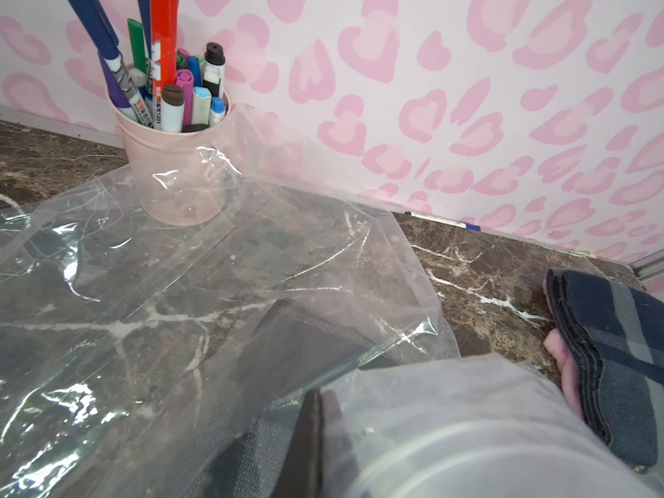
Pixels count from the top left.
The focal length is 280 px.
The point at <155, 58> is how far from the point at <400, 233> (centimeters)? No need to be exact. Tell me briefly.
The distance separating the point at <400, 233> and the point at <155, 58> is roughly 33 cm.

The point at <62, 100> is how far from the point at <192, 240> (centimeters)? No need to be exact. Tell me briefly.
The distance separating the point at <192, 240> and the point at <62, 100> is roughly 23 cm.

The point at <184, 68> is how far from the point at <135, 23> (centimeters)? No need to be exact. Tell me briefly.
The distance separating the point at <135, 23> and the point at <184, 68> is roughly 6 cm.

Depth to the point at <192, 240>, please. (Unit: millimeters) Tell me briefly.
The camera is separated from the point at <192, 240> by 296 mm.

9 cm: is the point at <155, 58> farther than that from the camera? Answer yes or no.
yes

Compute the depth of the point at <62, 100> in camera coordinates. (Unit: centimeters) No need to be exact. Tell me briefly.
Measured from the camera, the point at <62, 100> is 32 cm away.

